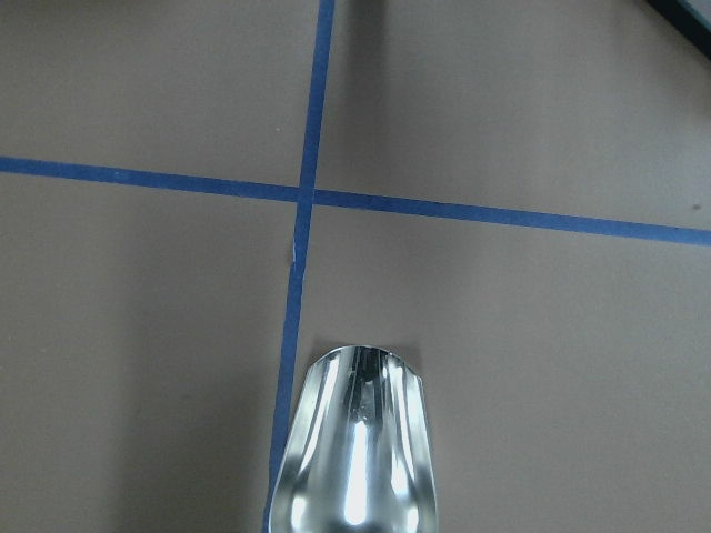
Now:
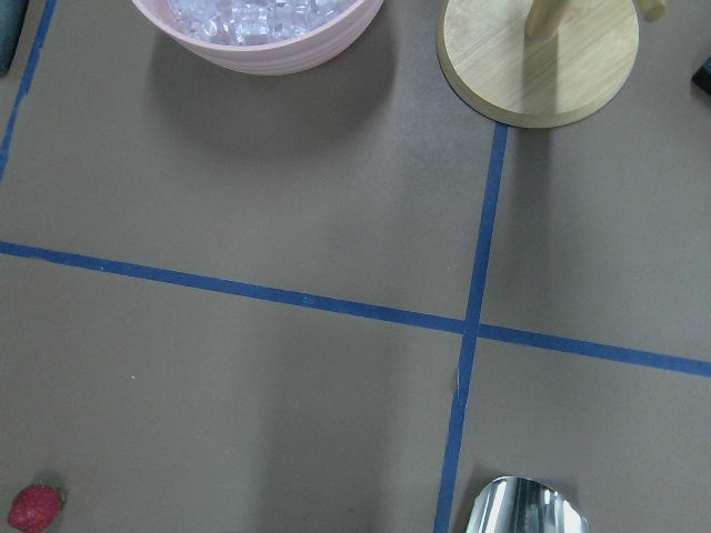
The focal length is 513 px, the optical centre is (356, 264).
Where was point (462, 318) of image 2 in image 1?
[296, 184]
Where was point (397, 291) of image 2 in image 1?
[221, 159]
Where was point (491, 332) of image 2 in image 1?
[327, 198]
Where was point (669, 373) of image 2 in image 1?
[510, 228]
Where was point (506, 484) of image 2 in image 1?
[340, 354]
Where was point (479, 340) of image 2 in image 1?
[315, 207]
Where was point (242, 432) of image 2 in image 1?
[58, 327]
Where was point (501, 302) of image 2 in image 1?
[337, 164]
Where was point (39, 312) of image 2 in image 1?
out of view
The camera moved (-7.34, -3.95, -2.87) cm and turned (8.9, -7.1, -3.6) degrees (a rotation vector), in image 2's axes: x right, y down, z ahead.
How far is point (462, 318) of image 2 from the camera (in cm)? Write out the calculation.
Same point in image 1: (296, 184)
Lens distortion: small
With the camera's turn undone = (296, 184) rotated by (-8.9, 7.1, 3.6) degrees = (363, 263)
Shift in x = 363 − 462 = -99 px
Pixels from centre = 363 − 356 = 7 px
Depth = (focal length × move right − pixels from centre × move ahead) / shift = (513 × (-7.34) − 7 × (-2.87)) / (-99) = (-3765.42 − (-20.09)) / (-99) = -3745.33 / (-99) = 37.8 cm
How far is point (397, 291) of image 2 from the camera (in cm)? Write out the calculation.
Same point in image 1: (221, 159)
Lens distortion: small
With the camera's turn undone = (221, 159) rotated by (-8.9, 7.1, 3.6) degrees = (293, 236)
Shift in x = 293 − 397 = -104 px
Pixels from centre = 293 − 356 = -63 px
Depth = (focal length × move right − pixels from centre × move ahead) / shift = (513 × (-7.34) − (-63) × (-2.87)) / (-104) = (-3765.42 − 180.81) / (-104) = -3946.23 / (-104) = 37.9 cm
